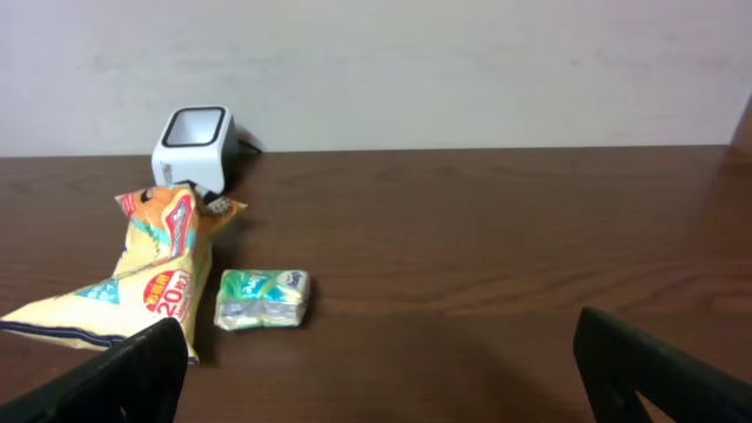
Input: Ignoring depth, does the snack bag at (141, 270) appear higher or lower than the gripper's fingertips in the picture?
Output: The snack bag at (141, 270) is higher in the picture.
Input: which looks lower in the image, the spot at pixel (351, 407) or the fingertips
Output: The spot at pixel (351, 407) is lower in the image.
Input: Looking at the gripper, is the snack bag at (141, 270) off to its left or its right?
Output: left
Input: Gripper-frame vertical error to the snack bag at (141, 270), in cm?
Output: The TCP, moving up or down in gripper coordinates to center on the snack bag at (141, 270), needs to go 8.9 cm down.
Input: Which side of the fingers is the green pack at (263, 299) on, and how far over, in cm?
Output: For the green pack at (263, 299): 8.5 cm to the left.
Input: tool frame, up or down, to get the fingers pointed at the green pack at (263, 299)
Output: In the gripper frame, the vertical direction toward the green pack at (263, 299) is down.
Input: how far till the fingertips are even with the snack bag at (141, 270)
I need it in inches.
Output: It's 6.6 in.
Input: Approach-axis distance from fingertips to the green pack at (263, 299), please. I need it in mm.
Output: 167 mm more.
